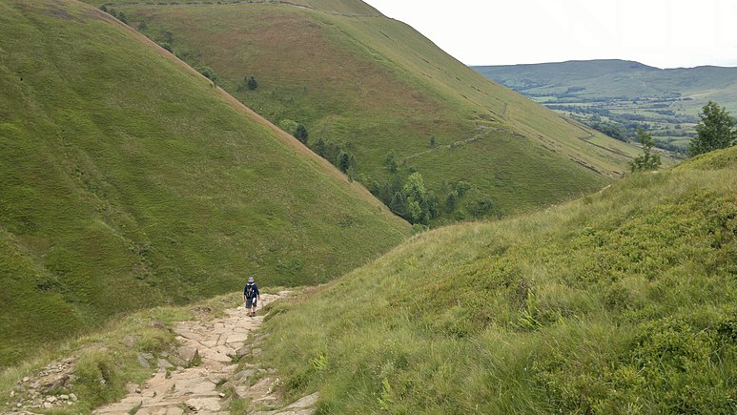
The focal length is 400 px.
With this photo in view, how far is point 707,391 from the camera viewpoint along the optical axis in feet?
15.2

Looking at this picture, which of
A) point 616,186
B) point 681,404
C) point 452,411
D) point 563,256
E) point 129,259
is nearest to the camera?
point 681,404

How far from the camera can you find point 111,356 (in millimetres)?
14547

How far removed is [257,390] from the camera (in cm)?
1231

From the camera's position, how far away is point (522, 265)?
36.2 ft

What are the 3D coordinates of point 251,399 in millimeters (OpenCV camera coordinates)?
(-3450, 5636, 11684)

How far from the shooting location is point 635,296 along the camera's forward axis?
727 centimetres

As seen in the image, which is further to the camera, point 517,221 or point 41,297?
point 41,297

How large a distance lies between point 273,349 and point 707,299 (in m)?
13.8

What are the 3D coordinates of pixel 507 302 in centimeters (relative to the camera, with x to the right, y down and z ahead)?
(335, 230, 962)

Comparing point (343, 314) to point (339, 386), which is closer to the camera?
point (339, 386)

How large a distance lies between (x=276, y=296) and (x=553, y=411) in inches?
1130

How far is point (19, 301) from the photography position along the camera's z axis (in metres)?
35.7

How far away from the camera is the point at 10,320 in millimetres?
34354

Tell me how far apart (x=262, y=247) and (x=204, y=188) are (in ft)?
44.5

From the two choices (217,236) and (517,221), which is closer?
(517,221)

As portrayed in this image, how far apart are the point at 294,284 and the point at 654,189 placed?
4264 cm

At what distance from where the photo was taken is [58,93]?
60.2 meters

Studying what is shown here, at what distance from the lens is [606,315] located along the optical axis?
7.01 m

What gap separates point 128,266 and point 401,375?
146 feet

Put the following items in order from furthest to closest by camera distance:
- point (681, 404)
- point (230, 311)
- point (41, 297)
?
point (41, 297) > point (230, 311) > point (681, 404)

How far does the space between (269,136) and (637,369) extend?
247 feet

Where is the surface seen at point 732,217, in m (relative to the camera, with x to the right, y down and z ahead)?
(7.72, 0.22, 8.53)
